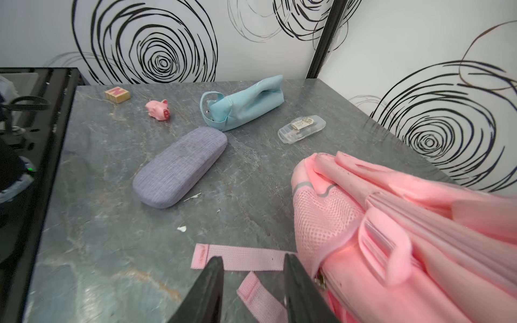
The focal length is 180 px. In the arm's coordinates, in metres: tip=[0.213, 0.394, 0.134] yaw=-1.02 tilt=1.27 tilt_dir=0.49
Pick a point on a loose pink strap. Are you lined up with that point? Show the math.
Loose pink strap: pixel (240, 257)
Going straight down, the gripper lands at: (225, 309)
Offset right in the image ≈ 0.013 m
Offset up in the image ≈ 0.047 m
Image right, in the arm's axes = (cos(yaw), sin(yaw)) = (cos(-1.02), sin(-1.02)) = (0.523, -0.852)
Image up, in the arm's axes = (-sin(yaw), cos(yaw)) = (0.852, 0.523)
Move = offset right × image right + offset up × image up = 0.013 × (0.523, -0.852) + 0.047 × (0.852, 0.523) = (0.047, 0.014) m
Goal = tip + move = (0.213, 0.394) + (0.047, 0.014) = (0.260, 0.408) m
Distance to move = √(0.047² + 0.014²) = 0.049 m
Lined up (within 0.02 m)? 0.049 ≥ 0.02, so no
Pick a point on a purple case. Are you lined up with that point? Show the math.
Purple case: pixel (179, 167)
Going straight down, the gripper lands at: (225, 309)
Offset right in the image ≈ -0.078 m
Offset up in the image ≈ 0.136 m
Image right, in the arm's axes = (cos(yaw), sin(yaw)) = (cos(-1.02), sin(-1.02)) = (0.523, -0.852)
Image up, in the arm's axes = (-sin(yaw), cos(yaw)) = (0.852, 0.523)
Move = offset right × image right + offset up × image up = -0.078 × (0.523, -0.852) + 0.136 × (0.852, 0.523) = (0.075, 0.138) m
Goal = tip + move = (0.213, 0.394) + (0.075, 0.138) = (0.288, 0.532) m
Distance to move = √(0.075² + 0.138²) = 0.157 m
Lined up (within 0.02 m)? 0.157 ≥ 0.02, so no
